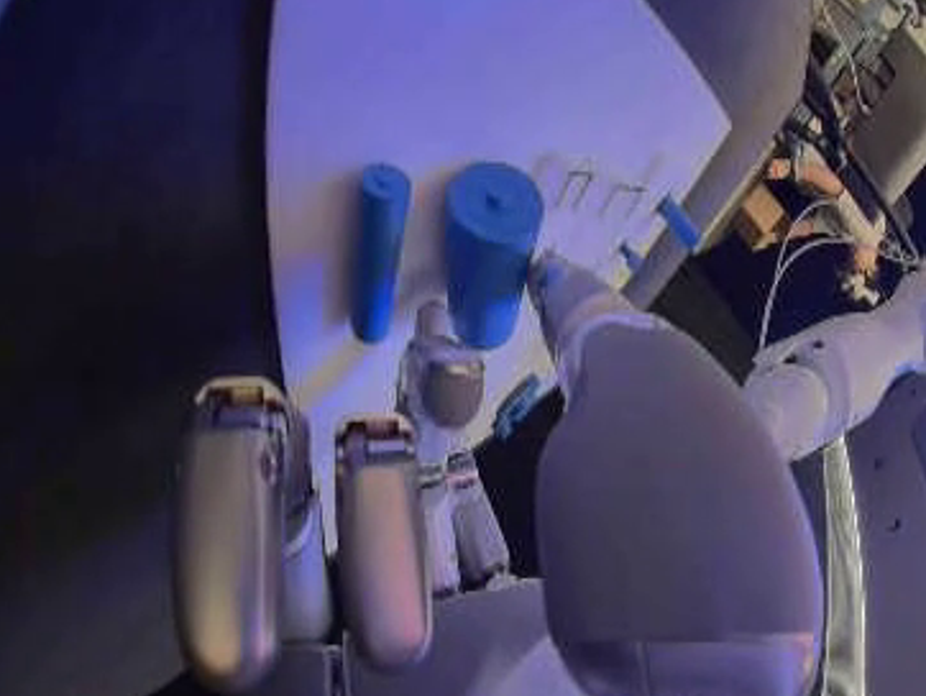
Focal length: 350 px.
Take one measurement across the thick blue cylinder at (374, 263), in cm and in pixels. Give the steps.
True size ≈ 4.6 cm
Endpoints: (363, 341), (388, 166)
Size in the image = √((388 - 363)² + (341 - 166)²) = 177 px
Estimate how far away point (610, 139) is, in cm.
15.2
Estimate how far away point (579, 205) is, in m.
0.150
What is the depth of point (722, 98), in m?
0.210
